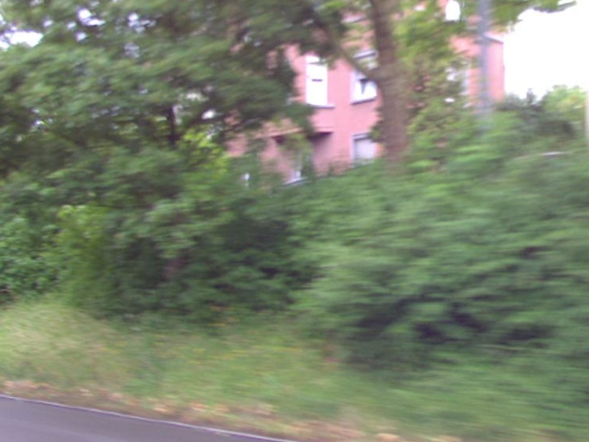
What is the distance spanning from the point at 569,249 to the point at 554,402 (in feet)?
4.65

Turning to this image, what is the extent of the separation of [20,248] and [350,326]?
13.1 metres

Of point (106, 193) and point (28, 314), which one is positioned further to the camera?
point (28, 314)

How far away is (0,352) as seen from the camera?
1675 cm

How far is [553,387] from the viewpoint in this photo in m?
7.07

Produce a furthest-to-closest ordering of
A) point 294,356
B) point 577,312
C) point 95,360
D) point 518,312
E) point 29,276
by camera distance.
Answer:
1. point 29,276
2. point 95,360
3. point 294,356
4. point 518,312
5. point 577,312

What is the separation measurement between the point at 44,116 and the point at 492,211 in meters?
9.99

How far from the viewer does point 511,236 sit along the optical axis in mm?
8206

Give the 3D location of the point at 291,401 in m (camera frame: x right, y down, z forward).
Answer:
(-0.02, 2.10, 9.45)

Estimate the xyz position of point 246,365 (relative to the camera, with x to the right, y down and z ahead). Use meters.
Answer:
(-0.65, 1.98, 11.29)

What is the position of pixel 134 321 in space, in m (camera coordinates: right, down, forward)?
(-2.93, 1.86, 15.58)

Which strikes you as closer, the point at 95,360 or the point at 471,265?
the point at 471,265

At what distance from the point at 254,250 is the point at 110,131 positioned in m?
2.95

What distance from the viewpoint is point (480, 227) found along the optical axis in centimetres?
816

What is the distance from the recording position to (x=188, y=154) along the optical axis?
1338 centimetres

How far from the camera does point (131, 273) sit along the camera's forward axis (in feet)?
52.7

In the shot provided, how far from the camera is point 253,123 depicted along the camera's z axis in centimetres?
1531

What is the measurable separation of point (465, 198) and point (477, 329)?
4.99ft

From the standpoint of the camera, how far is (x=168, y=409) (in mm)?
10909

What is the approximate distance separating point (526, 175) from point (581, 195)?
918 millimetres

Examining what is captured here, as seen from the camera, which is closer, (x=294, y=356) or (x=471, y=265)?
(x=471, y=265)

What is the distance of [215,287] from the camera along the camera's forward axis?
13.1 m

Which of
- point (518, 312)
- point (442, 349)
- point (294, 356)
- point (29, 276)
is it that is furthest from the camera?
point (29, 276)
